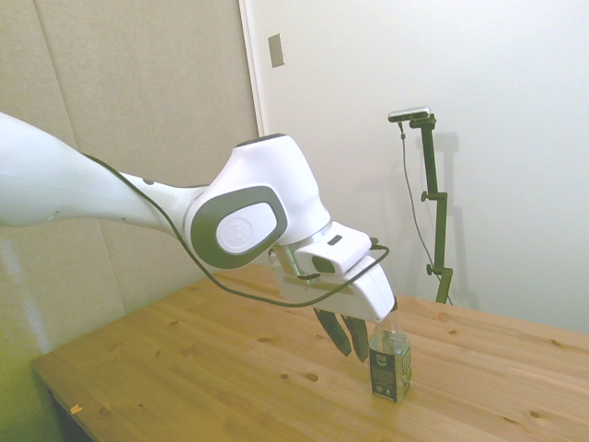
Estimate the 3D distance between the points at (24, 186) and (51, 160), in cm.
3.4
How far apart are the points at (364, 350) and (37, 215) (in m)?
0.426
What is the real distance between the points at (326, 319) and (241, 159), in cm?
27.0
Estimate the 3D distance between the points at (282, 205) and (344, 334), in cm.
25.0
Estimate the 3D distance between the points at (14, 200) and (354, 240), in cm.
34.0
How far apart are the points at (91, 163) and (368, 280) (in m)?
0.343
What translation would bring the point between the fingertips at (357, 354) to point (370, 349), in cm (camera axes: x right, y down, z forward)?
1.4, -1.6, -2.3
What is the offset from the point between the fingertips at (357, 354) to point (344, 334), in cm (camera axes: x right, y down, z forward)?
-1.8, -2.8, 0.8
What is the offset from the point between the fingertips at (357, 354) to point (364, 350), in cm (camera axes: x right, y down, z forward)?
0.5, -1.9, -3.3
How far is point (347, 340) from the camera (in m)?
0.558
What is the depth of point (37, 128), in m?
0.339
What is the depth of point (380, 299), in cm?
42.8
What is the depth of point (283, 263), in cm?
47.4
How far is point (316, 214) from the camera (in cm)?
44.8
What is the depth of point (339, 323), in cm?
54.8
